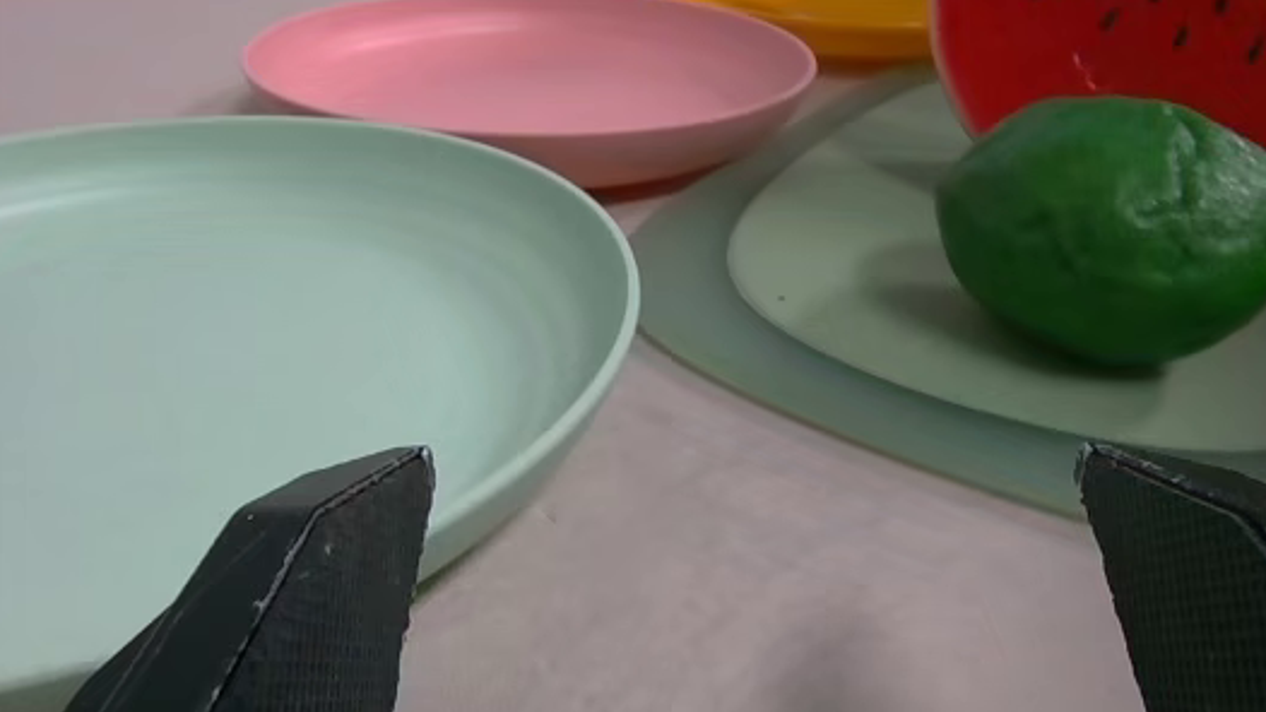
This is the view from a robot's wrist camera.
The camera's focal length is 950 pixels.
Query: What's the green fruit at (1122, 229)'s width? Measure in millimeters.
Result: Approx. 60 mm.
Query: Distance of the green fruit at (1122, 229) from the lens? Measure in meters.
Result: Approx. 0.166 m.
